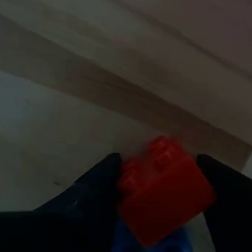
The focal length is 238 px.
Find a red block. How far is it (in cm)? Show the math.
Pixel: (163, 188)
Opposite edges: (120, 215), (196, 163)
Apparent span = √((196 - 120)² + (215 - 163)²) = 92 px
Actual span ≈ 3.0 cm
Distance from the camera = focal length × actual span / apparent span = 238 × 3.0 / 92 = 7.8 cm
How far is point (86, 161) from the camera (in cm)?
10.7
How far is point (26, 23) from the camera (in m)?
0.096
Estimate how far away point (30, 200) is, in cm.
10.9
